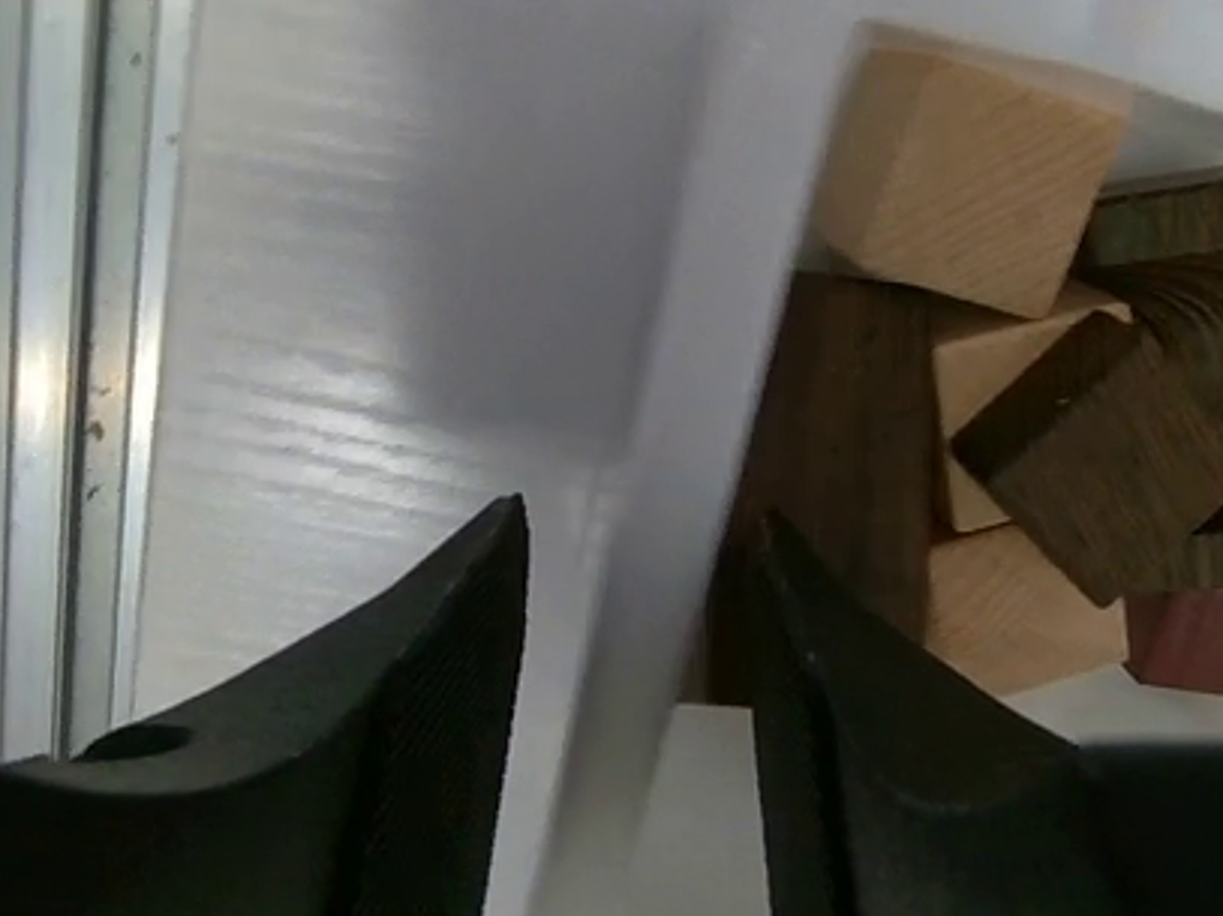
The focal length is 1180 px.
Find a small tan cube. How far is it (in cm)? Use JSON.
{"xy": [966, 169], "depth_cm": 15.6}
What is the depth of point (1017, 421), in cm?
15.8
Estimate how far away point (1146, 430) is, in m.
0.156
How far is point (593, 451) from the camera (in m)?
0.196
